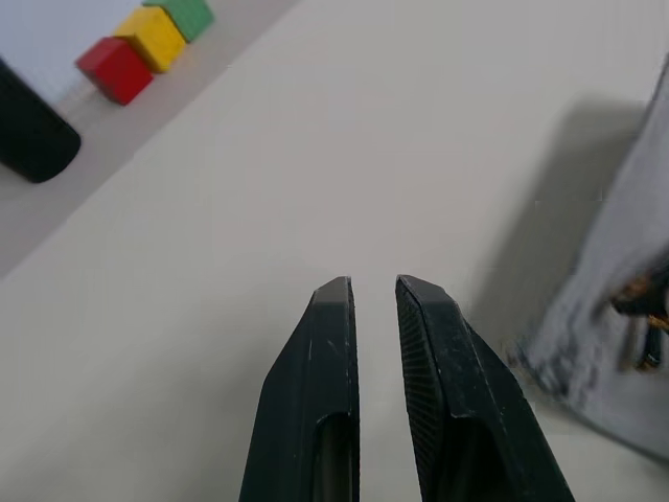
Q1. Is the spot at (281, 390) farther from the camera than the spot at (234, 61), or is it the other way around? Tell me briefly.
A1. The spot at (234, 61).

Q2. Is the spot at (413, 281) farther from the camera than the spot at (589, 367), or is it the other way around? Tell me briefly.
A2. The spot at (589, 367).

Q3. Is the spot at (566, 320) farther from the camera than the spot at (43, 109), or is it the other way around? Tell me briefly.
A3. The spot at (43, 109).

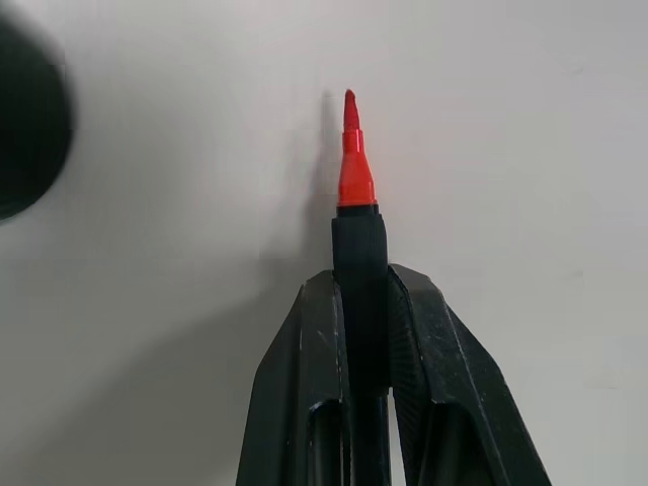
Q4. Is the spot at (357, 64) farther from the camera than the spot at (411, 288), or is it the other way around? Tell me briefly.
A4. The spot at (357, 64).

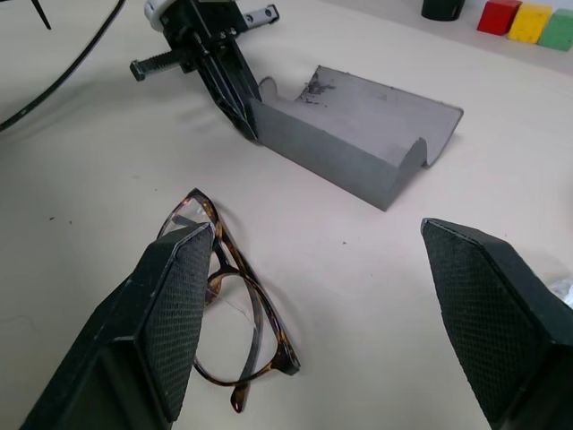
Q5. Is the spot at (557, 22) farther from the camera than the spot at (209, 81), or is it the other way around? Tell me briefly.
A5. The spot at (557, 22).

